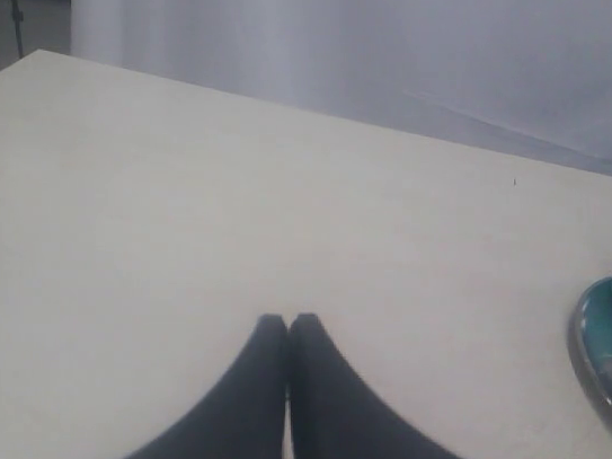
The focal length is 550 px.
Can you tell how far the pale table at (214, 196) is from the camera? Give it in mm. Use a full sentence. From the lens, the pale table at (214, 196) is about 482 millimeters away.
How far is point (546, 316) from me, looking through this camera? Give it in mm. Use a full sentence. Point (546, 316) sits 436 millimeters from the camera.
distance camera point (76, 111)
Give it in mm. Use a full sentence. Point (76, 111) appears at a camera distance of 559 millimeters.
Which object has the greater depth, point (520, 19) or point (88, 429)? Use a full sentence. Of point (520, 19) and point (88, 429), the more distant from the viewpoint is point (520, 19).
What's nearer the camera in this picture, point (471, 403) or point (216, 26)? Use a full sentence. Looking at point (471, 403) and point (216, 26), what sits nearer the lens is point (471, 403).
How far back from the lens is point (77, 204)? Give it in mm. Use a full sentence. The z-distance from the camera to point (77, 204) is 437 millimeters.
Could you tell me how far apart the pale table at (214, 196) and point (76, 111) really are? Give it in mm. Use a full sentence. The segment joining the pale table at (214, 196) and point (76, 111) has a length of 195 millimeters.
